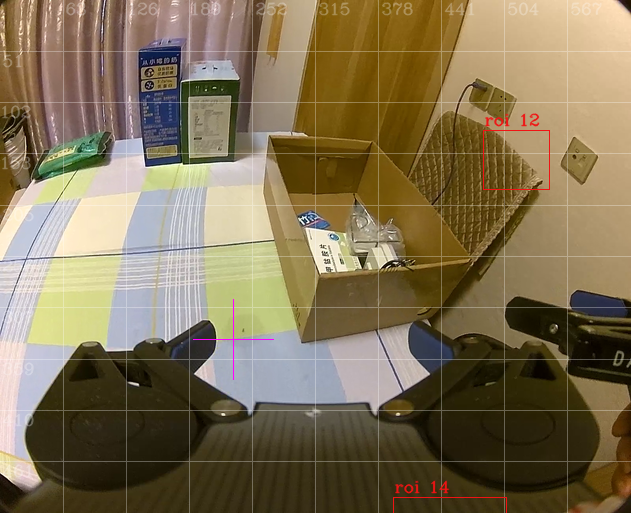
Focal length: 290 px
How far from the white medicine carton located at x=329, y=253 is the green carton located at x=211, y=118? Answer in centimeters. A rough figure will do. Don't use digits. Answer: Forty-one centimetres.
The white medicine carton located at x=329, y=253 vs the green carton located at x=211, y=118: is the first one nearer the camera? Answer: Yes.
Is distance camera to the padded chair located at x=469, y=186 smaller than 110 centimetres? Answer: Yes.
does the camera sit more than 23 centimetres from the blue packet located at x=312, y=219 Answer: Yes.
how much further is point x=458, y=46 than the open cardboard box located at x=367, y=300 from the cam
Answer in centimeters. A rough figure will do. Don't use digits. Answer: Forty centimetres.
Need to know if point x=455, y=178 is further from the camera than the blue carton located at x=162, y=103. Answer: Yes.
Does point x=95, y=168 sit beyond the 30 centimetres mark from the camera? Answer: Yes.
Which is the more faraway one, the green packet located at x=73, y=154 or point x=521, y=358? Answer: The green packet located at x=73, y=154.
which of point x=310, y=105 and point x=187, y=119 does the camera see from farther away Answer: Point x=310, y=105.
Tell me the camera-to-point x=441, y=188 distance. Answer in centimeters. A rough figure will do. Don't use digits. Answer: Eighty-seven centimetres.
